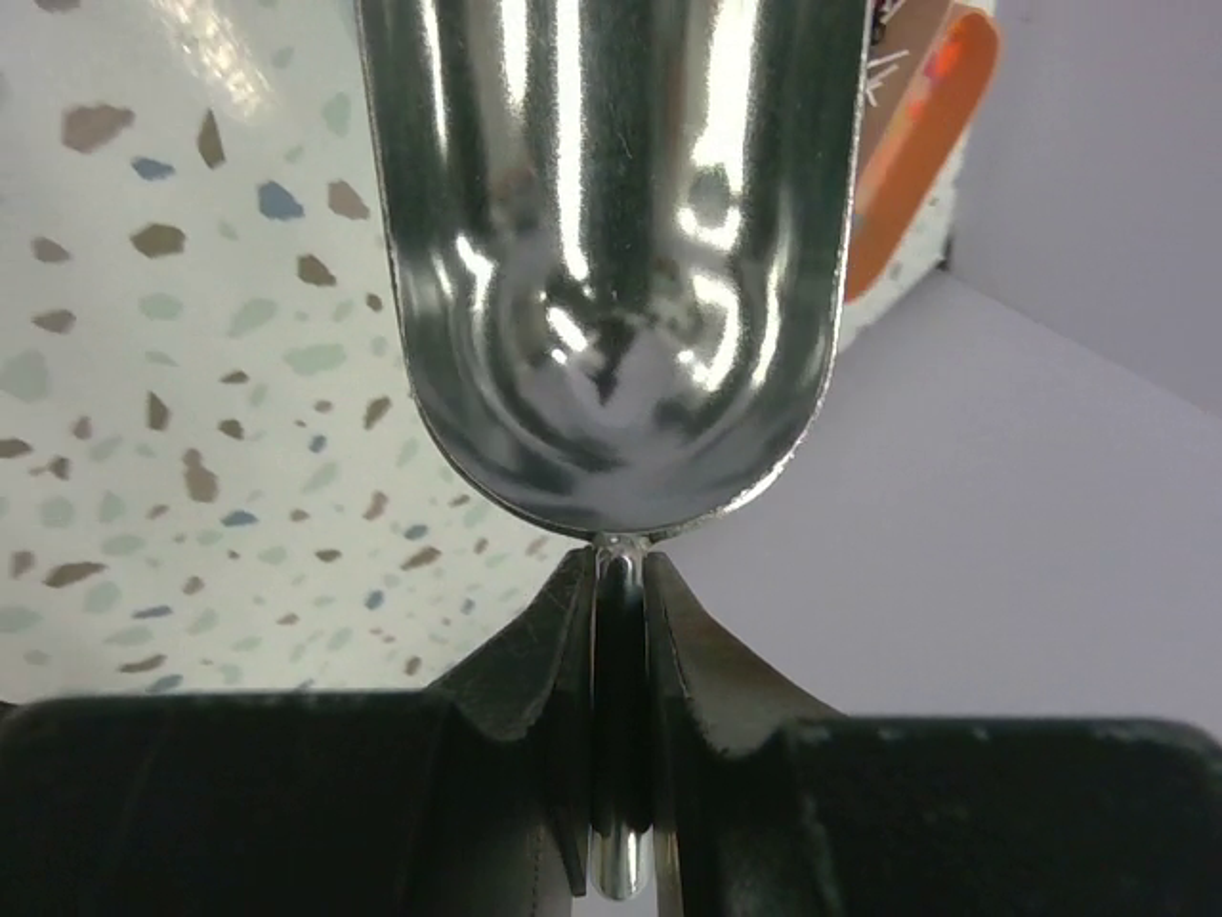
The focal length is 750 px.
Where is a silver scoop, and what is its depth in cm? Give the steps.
Location: (617, 176)
Endpoints: (398, 289), (841, 289)
Span in pixels = 841 - 398 = 443 px
Physical span ≈ 6.7 cm
Depth = focal length * physical span / span in pixels = 750 * 6.7 / 443 = 11.3 cm
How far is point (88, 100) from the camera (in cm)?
21.8
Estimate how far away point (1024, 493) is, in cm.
65.7
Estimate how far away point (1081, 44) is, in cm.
53.1
